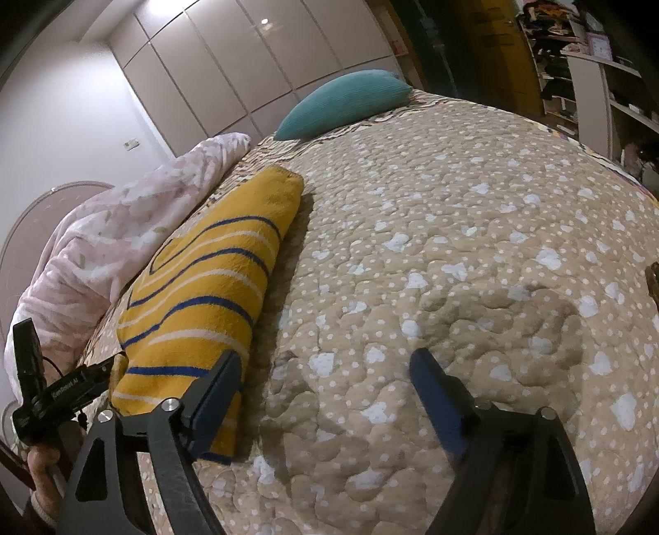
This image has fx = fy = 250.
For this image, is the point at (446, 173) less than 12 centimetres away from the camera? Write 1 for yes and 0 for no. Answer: 0
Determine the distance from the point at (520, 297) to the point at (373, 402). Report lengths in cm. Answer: 9.1 centimetres.
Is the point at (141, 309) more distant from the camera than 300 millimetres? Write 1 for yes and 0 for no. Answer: 0
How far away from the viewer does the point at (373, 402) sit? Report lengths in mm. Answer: 107 millimetres.
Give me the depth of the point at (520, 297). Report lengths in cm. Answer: 10.1 centimetres.
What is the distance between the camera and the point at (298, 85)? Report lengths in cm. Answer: 155.5 centimetres.
